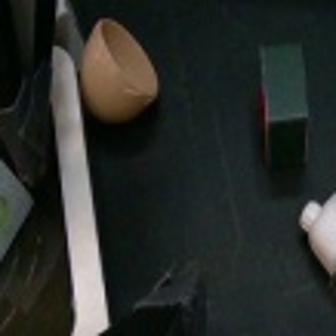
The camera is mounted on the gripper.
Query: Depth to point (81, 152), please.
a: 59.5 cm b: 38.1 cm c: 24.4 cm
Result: c: 24.4 cm
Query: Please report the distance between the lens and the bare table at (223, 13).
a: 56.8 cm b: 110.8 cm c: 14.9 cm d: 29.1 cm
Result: d: 29.1 cm
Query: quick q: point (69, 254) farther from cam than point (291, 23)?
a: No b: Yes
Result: a: No
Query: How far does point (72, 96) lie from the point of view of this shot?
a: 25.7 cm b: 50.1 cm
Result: a: 25.7 cm
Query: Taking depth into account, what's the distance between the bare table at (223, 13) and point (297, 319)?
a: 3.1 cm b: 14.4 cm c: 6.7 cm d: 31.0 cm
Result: b: 14.4 cm
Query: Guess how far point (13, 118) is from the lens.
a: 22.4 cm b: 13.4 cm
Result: a: 22.4 cm
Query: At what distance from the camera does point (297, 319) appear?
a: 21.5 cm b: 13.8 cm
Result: a: 21.5 cm
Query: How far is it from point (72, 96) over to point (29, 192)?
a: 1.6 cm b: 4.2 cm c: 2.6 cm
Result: b: 4.2 cm
